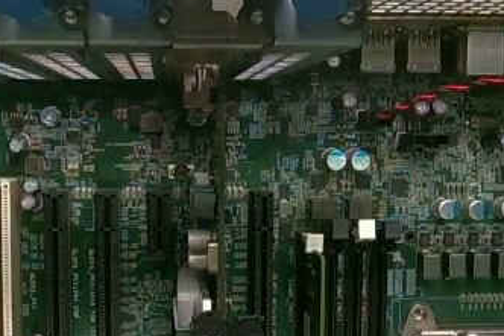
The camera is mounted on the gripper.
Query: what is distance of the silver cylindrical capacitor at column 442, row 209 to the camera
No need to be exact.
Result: 24 centimetres
